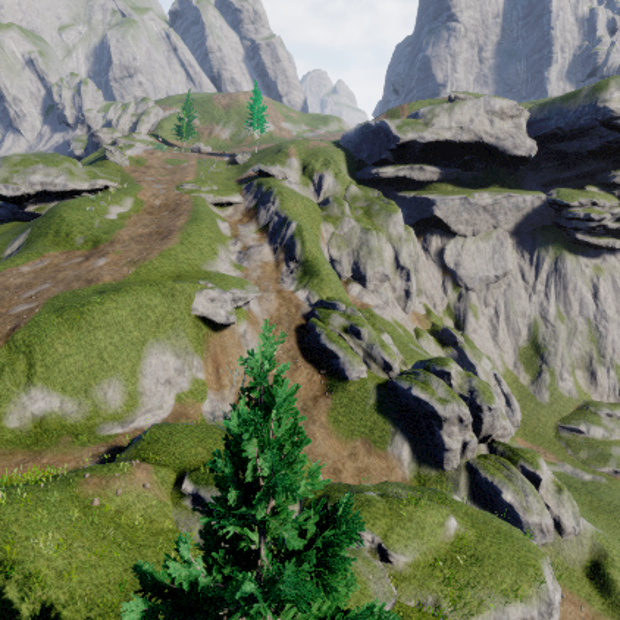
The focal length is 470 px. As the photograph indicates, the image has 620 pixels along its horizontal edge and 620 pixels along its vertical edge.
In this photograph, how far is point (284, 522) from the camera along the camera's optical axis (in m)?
8.06

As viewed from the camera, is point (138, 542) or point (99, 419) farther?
point (99, 419)

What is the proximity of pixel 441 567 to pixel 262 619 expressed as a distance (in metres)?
14.2

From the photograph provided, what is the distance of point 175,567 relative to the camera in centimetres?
760

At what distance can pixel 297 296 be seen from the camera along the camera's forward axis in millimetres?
42121

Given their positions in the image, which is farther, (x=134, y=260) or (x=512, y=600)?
(x=134, y=260)

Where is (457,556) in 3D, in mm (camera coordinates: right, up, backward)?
(5632, -9231, -19451)

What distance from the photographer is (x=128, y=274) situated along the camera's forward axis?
36712mm

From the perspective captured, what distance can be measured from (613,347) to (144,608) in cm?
6809

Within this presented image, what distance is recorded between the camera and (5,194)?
49.7 m

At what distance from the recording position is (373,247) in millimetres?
55465

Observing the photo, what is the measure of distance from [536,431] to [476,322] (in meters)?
14.1

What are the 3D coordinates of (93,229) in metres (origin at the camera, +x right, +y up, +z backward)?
(-20.45, 7.70, -43.53)

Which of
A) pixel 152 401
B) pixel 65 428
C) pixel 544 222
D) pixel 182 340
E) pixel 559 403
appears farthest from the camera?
pixel 544 222

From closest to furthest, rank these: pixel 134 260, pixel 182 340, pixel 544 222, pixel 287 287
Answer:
pixel 182 340, pixel 134 260, pixel 287 287, pixel 544 222

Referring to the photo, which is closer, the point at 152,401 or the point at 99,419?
the point at 99,419

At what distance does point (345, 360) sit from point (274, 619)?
91.9ft

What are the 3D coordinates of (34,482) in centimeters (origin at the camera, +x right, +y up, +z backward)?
(-1117, -683, -2006)

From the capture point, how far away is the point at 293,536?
25.1 feet

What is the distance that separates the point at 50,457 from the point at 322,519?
2227 cm

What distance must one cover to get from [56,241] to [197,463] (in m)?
29.7

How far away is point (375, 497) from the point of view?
2092 centimetres

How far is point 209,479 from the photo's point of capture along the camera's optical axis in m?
21.8
